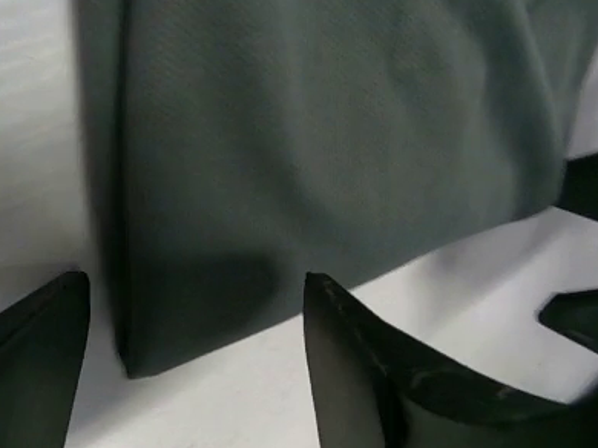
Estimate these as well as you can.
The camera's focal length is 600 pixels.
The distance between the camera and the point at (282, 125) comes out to 5.8 in.
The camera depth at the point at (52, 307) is 4.5 in.
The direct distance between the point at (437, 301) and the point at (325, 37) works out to 6.6 in.
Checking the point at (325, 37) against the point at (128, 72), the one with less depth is the point at (128, 72).
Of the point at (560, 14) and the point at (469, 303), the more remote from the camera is the point at (469, 303).
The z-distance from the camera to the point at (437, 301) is 11.4 in.
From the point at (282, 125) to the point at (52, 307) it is 2.7 in.
